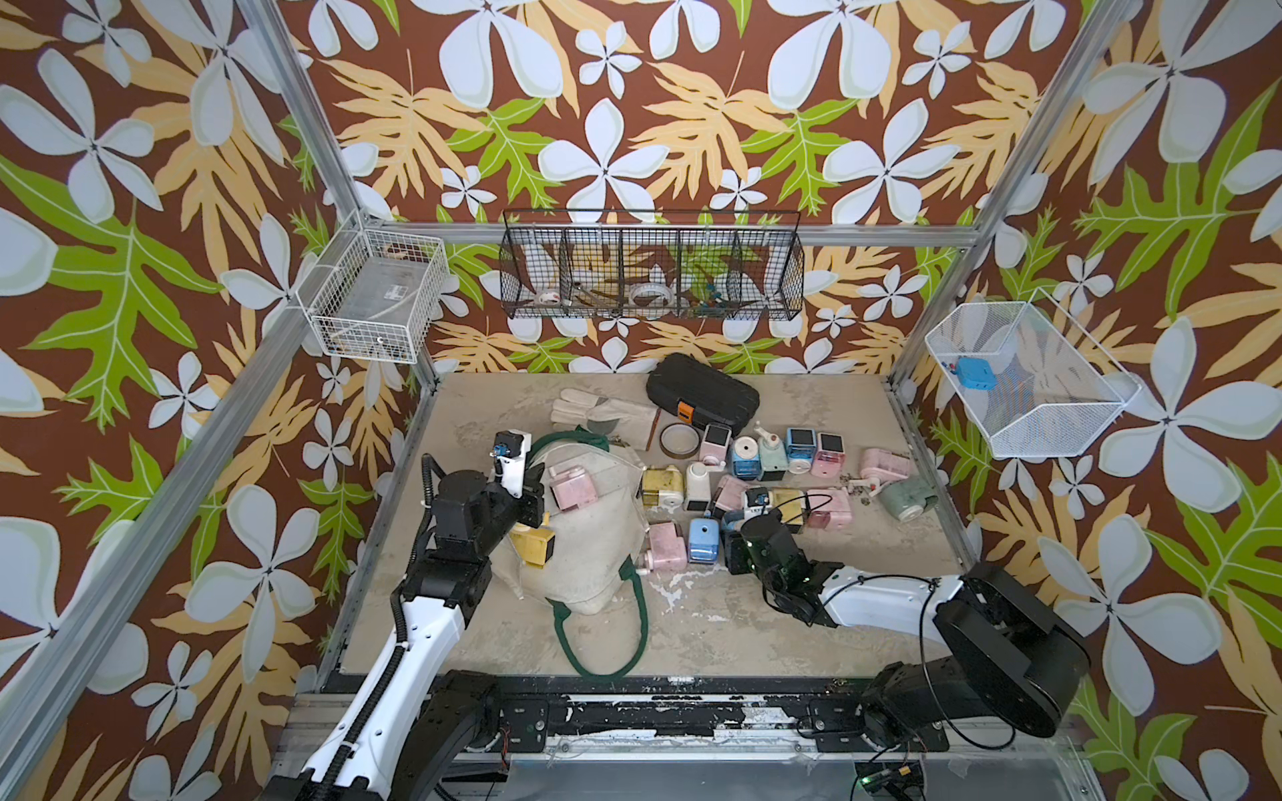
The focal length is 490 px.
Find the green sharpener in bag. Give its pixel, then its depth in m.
(907, 498), 0.961 m
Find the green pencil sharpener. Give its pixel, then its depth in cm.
(773, 468), 99.7 cm
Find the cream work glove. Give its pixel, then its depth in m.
(574, 405), 1.169 m
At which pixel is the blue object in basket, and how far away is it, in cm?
(972, 372), 87.6 cm
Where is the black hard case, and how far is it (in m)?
(699, 392), 1.129 m
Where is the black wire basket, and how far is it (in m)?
(639, 264), 1.000 m
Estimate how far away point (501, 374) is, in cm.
125.8
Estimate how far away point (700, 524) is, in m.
0.892
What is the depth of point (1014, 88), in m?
0.785
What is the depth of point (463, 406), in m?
1.198
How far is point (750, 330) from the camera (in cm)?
116.4
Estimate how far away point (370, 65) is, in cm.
75.0
